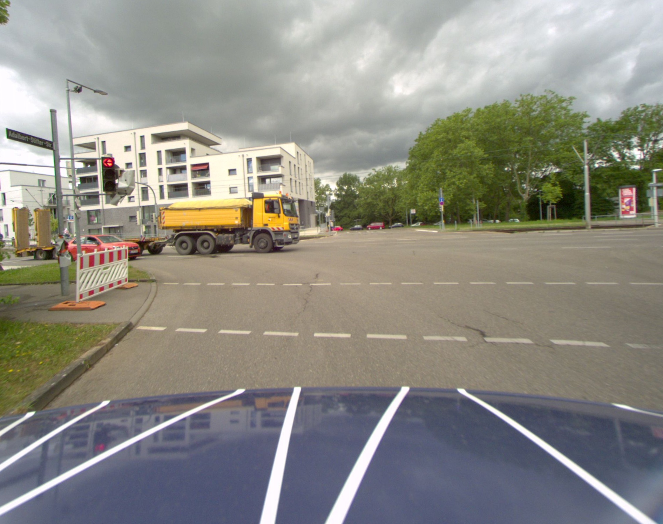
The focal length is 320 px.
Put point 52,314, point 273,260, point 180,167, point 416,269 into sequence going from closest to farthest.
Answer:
point 52,314
point 416,269
point 273,260
point 180,167

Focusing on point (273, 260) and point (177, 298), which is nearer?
point (177, 298)

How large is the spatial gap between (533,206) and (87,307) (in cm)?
7740

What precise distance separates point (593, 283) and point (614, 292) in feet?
2.56

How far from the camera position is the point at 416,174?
173 feet

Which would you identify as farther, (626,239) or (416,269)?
(626,239)

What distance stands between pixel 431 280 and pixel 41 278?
1298 centimetres

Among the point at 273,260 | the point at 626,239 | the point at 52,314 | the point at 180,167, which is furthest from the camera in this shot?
the point at 180,167

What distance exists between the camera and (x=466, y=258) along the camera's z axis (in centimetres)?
1225

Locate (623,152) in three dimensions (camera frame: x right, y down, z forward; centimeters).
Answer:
(4069, -1566, 4842)

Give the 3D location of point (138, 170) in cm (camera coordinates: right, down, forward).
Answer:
(-3259, -1530, 4901)

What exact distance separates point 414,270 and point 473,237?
15.3m

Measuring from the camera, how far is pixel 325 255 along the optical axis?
50.8 ft

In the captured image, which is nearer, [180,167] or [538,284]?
[538,284]

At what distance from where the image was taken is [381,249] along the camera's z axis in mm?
16911

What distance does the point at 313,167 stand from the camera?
7431 cm

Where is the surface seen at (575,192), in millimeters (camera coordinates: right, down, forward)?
(37817, -11268, 53779)

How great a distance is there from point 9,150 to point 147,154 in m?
51.6

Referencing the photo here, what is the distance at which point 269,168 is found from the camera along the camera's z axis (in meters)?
48.6

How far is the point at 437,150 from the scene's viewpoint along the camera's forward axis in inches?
1791

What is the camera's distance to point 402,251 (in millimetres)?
15360

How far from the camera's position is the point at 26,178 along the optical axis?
55027 mm

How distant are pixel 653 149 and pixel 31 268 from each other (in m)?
69.1
